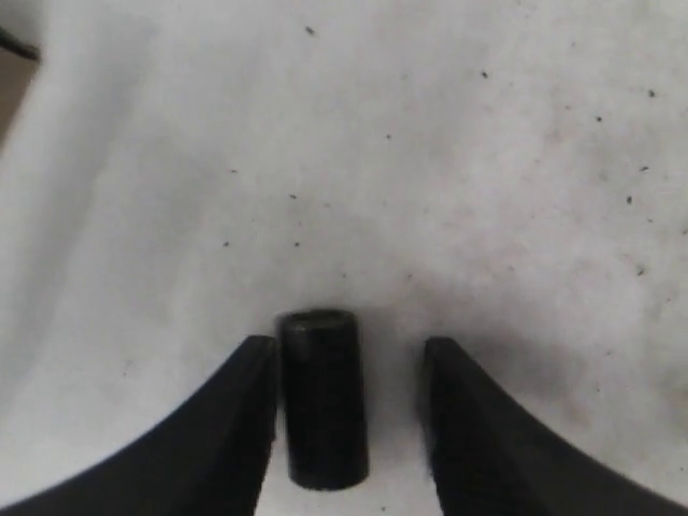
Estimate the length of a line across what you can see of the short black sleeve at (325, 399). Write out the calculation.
True span ≈ 1.8 cm
Edges: (283, 403), (364, 396)
Span in pixels = √((364 - 283)² + (403 - 396)²) = 81 px
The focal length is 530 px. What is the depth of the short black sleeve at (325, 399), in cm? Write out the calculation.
Depth = focal length · true span / span in pixels = 530 · 1.8 / 81 = 11.8 cm
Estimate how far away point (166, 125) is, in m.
0.132
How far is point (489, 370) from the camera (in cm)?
12.8
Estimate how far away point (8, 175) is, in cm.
13.6
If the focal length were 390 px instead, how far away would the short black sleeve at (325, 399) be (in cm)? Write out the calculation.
Depth = focal length · true span / span in pixels = 390 · 1.8 / 81 = 8.7 cm
